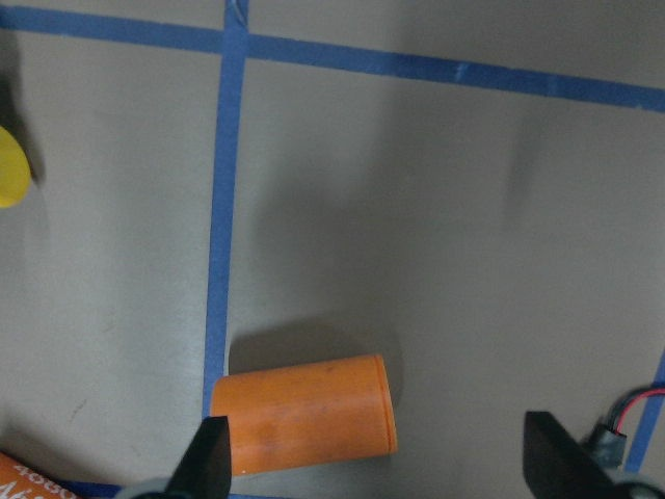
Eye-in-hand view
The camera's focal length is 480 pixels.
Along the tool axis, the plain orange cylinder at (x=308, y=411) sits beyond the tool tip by 5.3 cm.
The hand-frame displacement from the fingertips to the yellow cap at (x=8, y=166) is 14.9 cm left, 8.8 cm up and 5.0 cm forward.
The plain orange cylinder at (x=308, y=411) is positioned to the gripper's left.
